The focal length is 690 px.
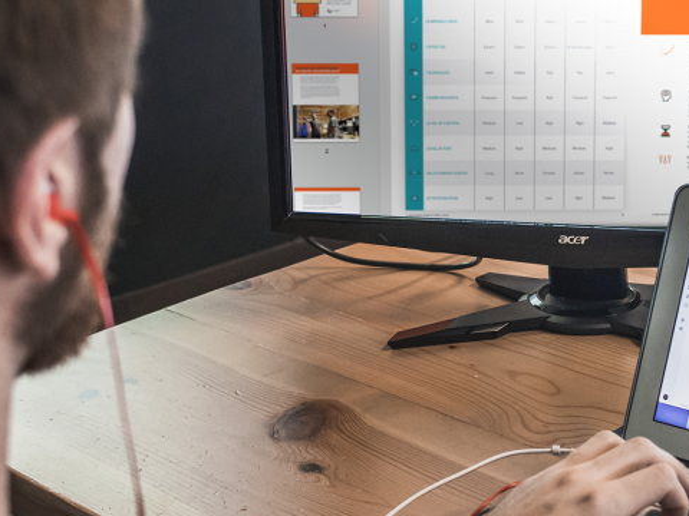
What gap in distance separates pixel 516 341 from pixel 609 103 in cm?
29

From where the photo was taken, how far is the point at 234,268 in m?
2.12

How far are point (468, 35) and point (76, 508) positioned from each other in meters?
0.60

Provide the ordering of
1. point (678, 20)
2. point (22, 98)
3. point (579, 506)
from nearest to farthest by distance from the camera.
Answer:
point (22, 98) → point (579, 506) → point (678, 20)

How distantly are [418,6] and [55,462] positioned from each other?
590 millimetres

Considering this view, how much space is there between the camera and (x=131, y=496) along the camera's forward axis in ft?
1.84

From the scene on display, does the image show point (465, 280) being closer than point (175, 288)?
Yes

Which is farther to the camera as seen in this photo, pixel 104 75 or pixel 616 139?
pixel 616 139

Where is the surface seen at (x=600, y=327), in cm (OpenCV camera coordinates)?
(31, 8, 82)

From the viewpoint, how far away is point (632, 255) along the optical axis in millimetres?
759

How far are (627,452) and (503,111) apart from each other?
0.42 metres

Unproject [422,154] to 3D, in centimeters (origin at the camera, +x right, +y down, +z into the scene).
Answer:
(9, -12, 80)

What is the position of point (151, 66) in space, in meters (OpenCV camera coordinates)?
(-0.51, -0.50, 1.84)

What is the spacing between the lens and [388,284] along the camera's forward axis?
1022mm

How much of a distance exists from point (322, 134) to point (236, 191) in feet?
4.31

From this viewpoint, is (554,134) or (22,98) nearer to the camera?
(22,98)

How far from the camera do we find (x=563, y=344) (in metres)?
0.80

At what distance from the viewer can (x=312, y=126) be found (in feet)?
2.76

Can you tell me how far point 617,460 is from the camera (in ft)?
1.57

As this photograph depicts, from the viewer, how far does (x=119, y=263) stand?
73.9 inches

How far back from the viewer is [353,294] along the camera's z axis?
983mm

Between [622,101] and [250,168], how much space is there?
1.53m

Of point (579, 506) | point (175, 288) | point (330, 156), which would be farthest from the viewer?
point (175, 288)
